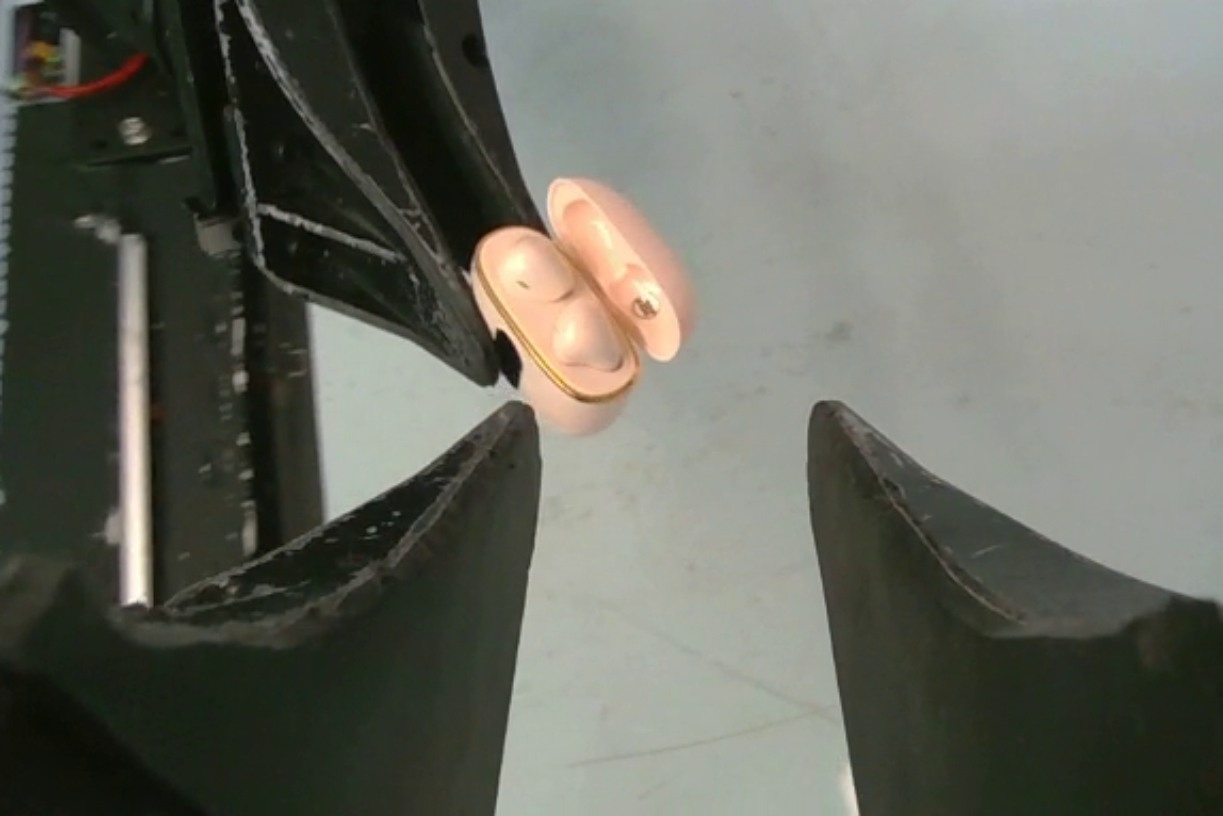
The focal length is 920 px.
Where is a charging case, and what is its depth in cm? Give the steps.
Position in the image: (582, 292)
Edge pixels: (519, 228), (638, 375)
Span in the image = √((638 - 519)² + (375 - 228)²) = 189 px
Actual span ≈ 4.7 cm
Distance from the camera = focal length × actual span / span in the image = 920 × 4.7 / 189 = 22.9 cm
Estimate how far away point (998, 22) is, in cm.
55.0
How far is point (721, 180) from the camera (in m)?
0.507
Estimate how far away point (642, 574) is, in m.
0.433
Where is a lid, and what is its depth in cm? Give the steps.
Position in the image: (625, 256)
Edge pixels: (563, 179), (685, 335)
Span in the image = √((685 - 563)² + (335 - 179)²) = 198 px
Actual span ≈ 4.9 cm
Distance from the camera = focal length × actual span / span in the image = 920 × 4.9 / 198 = 22.8 cm
